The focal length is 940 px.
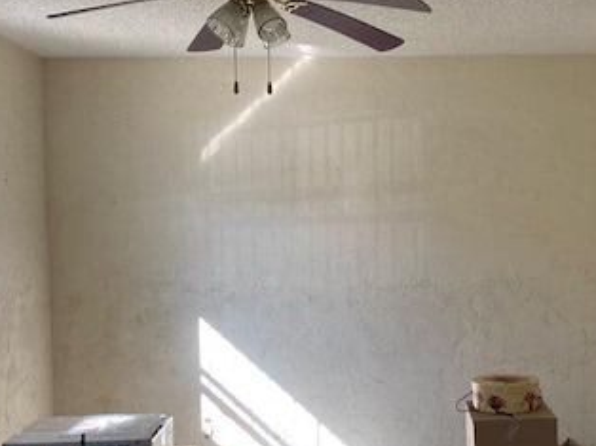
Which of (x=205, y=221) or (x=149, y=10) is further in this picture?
(x=205, y=221)

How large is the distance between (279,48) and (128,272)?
154 centimetres

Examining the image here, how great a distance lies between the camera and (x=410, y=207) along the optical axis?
535 centimetres

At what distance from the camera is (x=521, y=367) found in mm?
5279

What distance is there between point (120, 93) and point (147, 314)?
125 centimetres

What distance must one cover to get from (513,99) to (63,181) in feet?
8.49

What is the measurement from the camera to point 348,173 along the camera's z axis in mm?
5384

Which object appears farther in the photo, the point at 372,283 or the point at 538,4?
the point at 372,283

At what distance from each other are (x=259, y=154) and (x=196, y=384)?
137 centimetres

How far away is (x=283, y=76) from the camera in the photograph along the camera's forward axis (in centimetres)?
543

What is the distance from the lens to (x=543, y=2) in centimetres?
401

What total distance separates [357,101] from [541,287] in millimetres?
1489

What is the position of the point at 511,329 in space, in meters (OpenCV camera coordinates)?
(1.22, 0.61, 5.29)

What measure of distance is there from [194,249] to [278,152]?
731 mm

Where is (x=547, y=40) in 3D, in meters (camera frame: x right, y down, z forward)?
(1.29, -0.94, 4.85)

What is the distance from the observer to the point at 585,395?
17.2ft

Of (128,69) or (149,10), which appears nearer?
(149,10)

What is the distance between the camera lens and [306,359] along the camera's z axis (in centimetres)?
542

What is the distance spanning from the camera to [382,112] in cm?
538

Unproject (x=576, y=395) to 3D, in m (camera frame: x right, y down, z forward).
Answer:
(1.60, 0.99, 5.26)

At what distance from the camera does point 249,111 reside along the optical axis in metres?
5.47
